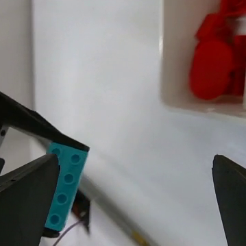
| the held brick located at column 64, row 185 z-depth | 21.1 cm. |
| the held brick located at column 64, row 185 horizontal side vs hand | Left. |
